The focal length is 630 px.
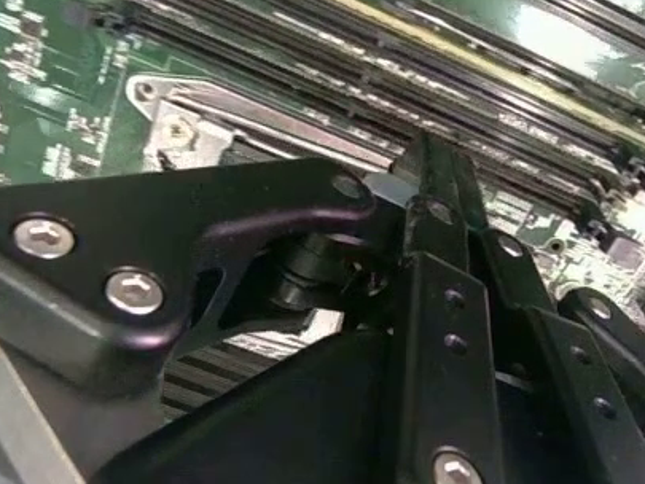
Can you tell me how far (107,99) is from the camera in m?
0.181

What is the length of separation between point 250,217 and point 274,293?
0.064ft

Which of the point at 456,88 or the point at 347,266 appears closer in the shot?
the point at 347,266

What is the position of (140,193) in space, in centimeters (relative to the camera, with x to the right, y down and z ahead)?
(-2.4, -0.7, 8.8)

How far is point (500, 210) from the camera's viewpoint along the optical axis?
0.184m

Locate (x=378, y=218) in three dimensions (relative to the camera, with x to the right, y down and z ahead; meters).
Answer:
(0.010, -0.004, 0.116)

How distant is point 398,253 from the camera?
0.357ft

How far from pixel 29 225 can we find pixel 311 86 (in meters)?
0.106

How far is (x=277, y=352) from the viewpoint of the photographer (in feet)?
0.707

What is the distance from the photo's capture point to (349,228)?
107mm

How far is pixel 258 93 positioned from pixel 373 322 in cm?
9.1

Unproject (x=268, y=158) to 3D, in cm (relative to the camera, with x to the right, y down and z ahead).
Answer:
(-1.5, -2.3, 17.8)

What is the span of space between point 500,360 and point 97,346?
0.204 ft

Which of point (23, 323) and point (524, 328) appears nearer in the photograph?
point (23, 323)

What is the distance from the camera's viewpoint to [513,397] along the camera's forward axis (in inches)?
3.50

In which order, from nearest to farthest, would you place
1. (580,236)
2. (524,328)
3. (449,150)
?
(524,328)
(449,150)
(580,236)

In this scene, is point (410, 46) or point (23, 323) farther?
point (410, 46)

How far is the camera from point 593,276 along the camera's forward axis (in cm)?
19.0

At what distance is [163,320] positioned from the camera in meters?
0.072

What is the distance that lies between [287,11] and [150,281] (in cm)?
10.7

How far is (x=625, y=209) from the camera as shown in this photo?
160mm

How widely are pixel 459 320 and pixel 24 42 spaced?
5.84 inches

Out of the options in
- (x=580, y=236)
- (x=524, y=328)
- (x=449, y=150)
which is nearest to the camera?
(x=524, y=328)
